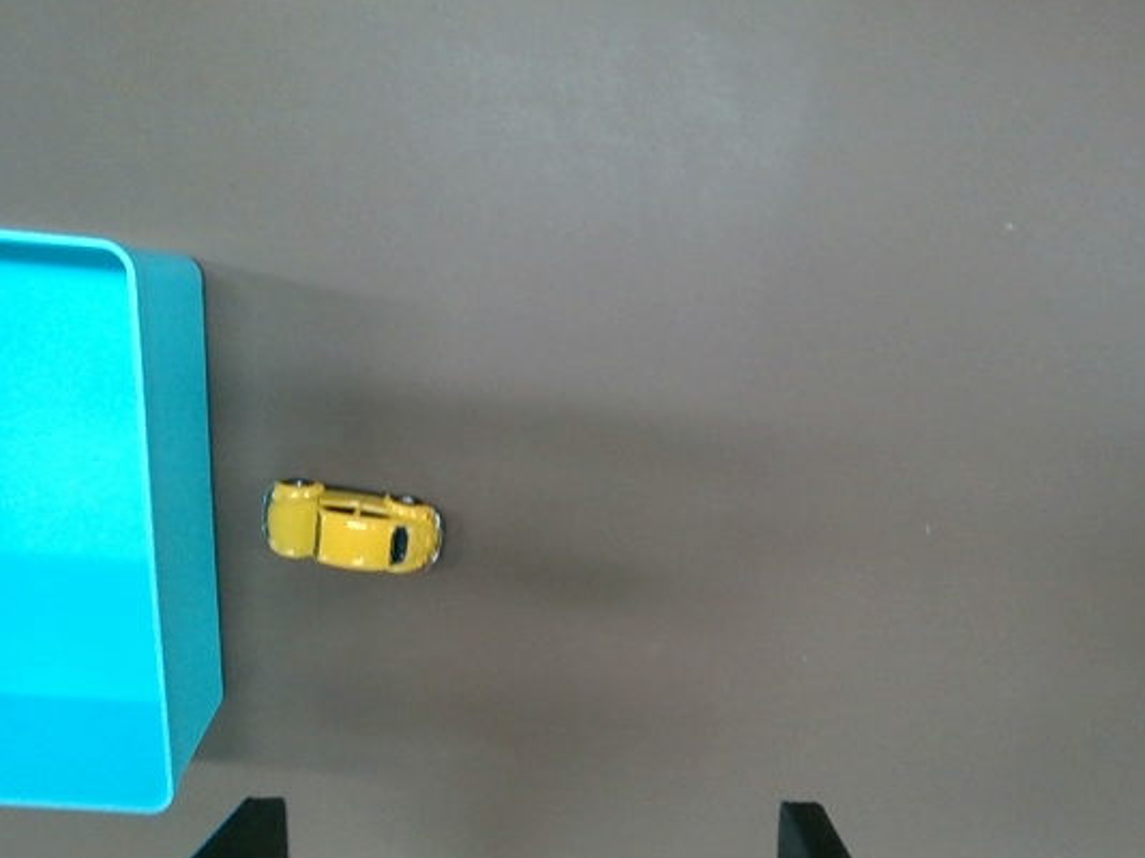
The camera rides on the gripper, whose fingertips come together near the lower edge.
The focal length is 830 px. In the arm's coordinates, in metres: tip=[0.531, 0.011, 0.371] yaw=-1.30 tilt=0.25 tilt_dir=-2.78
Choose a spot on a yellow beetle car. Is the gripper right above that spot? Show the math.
Yellow beetle car: pixel (348, 528)
Spot straight below the gripper: (558, 406)
Offset right in the picture ~ -0.129 m
Offset up in the picture ~ -0.064 m
Picture right, in the arm's axes = (cos(yaw), sin(yaw)) = (cos(-1.30), sin(-1.30)) = (0.267, -0.964)
Picture up, in the arm's axes = (-sin(yaw), cos(yaw)) = (0.964, 0.267)
Move = offset right * picture right + offset up * picture up = -0.129 * (0.267, -0.964) + (-0.064) * (0.964, 0.267) = (-0.096, 0.107) m
Target = tip + move = (0.531, 0.011) + (-0.096, 0.107) = (0.435, 0.118) m
Distance to move = sqrt((-0.096)**2 + 0.107**2) = 0.144 m
Lined up (within 0.02 m)? 0.144 >= 0.02, so no
